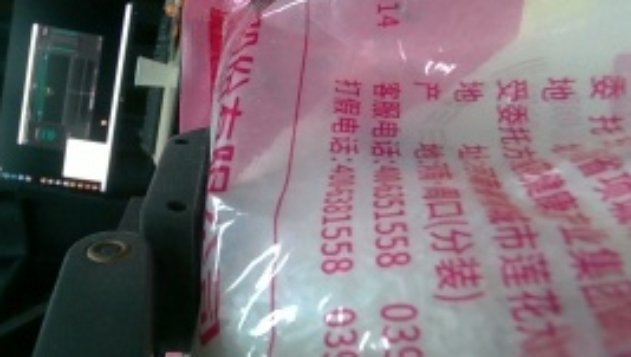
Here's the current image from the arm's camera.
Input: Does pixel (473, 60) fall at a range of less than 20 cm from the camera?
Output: yes
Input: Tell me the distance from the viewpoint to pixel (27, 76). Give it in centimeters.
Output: Roughly 151 cm.
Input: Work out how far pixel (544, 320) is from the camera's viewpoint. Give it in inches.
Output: Roughly 3 in from the viewpoint.
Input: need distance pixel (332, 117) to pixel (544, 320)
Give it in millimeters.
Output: 51 mm or so.
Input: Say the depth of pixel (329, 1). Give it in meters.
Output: Around 0.11 m.
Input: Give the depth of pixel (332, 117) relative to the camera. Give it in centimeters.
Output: It's 10 cm away.
